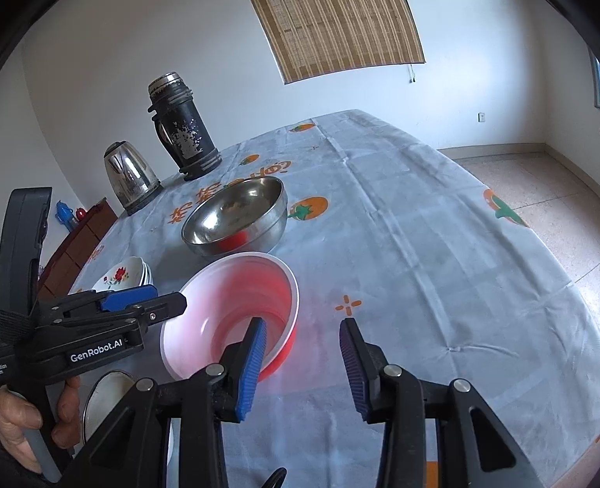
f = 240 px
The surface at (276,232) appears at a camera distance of 25.9 centimetres.
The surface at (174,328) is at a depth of 16.7 centimetres.
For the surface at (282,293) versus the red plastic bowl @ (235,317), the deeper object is the red plastic bowl @ (235,317).
